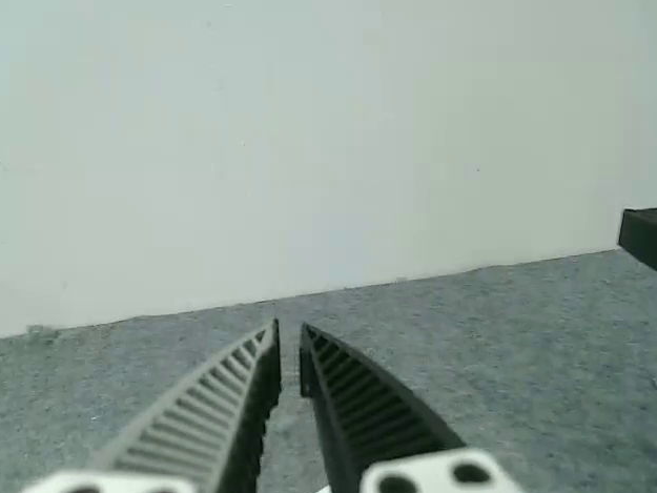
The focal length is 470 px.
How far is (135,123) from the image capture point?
48.9 cm

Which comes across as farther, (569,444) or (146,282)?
(146,282)

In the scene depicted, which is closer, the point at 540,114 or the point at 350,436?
the point at 350,436

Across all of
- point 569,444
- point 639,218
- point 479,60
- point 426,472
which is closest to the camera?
point 426,472

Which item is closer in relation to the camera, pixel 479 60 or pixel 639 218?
pixel 639 218

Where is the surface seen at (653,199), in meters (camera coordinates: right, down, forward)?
(0.416, -0.061, 0.609)

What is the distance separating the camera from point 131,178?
509mm

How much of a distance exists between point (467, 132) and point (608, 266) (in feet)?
0.750

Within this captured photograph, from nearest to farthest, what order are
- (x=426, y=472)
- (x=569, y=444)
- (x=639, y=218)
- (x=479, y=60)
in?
1. (x=426, y=472)
2. (x=639, y=218)
3. (x=569, y=444)
4. (x=479, y=60)

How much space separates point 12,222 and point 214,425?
53.5 cm

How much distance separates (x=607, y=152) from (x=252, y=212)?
424 mm

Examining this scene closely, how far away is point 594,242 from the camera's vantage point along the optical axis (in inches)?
24.53

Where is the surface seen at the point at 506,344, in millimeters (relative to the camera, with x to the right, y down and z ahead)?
(164, 90, 437)

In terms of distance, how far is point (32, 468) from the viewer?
36.8 centimetres

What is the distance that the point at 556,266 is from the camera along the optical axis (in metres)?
0.564

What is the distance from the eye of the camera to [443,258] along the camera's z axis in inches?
23.89

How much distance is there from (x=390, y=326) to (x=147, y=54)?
35.8cm

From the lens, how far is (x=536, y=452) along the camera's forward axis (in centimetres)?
33.0

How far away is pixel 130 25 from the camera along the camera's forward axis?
0.456m

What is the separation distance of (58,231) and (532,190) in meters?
0.548

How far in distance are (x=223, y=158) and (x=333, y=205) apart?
136mm

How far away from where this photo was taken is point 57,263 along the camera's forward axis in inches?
21.21

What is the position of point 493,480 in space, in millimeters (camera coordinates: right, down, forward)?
(25, 35, 71)
